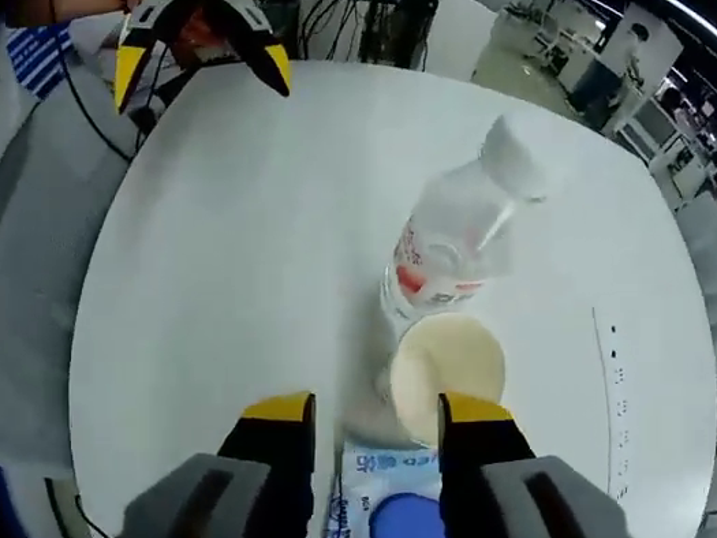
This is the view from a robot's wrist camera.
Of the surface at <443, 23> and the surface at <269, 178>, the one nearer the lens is the surface at <269, 178>.
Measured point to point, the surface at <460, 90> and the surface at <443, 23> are 1549 millimeters apart.
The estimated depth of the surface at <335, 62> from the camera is 411 millimeters.
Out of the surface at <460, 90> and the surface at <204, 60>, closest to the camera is the surface at <460, 90>.
